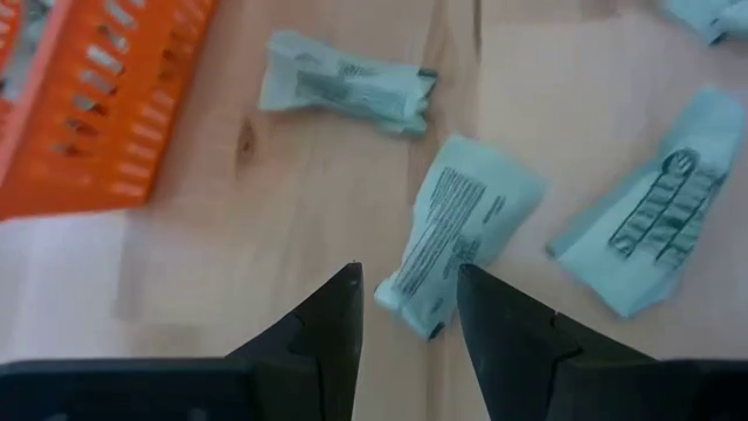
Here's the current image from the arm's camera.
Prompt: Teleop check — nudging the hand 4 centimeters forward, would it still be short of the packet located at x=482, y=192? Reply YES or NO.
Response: NO

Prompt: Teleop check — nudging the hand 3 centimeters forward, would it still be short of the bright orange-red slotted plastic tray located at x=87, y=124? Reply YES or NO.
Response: NO

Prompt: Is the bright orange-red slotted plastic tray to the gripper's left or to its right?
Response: Left

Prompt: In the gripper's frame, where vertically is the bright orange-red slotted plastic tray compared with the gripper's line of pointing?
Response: Up by 4.3 centimeters

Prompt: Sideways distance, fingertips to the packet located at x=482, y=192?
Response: Right by 2.3 centimeters

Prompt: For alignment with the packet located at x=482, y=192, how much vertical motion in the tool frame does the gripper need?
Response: Up by 2.1 centimeters

